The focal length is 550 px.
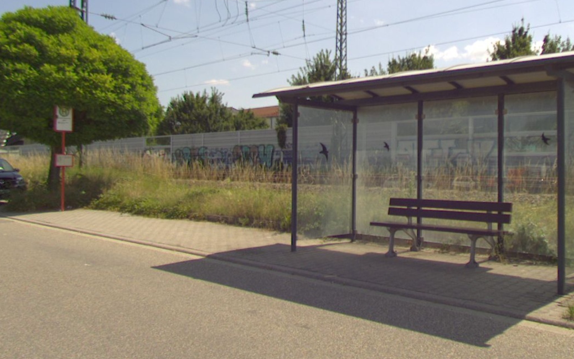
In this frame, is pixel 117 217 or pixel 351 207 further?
pixel 117 217

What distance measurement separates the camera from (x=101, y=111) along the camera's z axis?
53.8ft

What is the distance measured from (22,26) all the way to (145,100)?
381 cm

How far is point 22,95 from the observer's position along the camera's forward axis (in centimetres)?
1541

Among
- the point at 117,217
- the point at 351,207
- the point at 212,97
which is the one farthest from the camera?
the point at 212,97

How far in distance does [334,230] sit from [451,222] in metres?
2.37

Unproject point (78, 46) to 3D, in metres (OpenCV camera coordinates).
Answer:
(-5.92, -3.72, 16.32)

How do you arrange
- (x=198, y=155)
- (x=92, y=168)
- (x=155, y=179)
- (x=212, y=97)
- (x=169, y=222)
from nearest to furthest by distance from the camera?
(x=169, y=222), (x=155, y=179), (x=92, y=168), (x=198, y=155), (x=212, y=97)

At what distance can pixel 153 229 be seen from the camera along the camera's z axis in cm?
1175

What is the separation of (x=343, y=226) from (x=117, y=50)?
35.0ft

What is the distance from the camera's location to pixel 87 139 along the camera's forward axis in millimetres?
17035

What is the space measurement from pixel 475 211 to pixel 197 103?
2030 inches

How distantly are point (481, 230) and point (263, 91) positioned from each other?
367cm

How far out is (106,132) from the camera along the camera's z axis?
56.4ft

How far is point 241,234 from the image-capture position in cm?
1073

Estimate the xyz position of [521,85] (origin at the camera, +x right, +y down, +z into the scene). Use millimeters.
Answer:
(3151, -1223, 7085)

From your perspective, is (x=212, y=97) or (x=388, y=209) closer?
(x=388, y=209)

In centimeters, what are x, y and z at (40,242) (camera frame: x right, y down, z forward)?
(-447, 111, 1072)

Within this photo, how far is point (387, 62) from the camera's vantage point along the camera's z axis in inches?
1463

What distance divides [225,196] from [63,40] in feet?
22.5

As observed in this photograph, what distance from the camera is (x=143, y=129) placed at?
1770 centimetres

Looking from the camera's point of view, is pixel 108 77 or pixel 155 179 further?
pixel 155 179

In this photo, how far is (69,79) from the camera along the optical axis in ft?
52.1
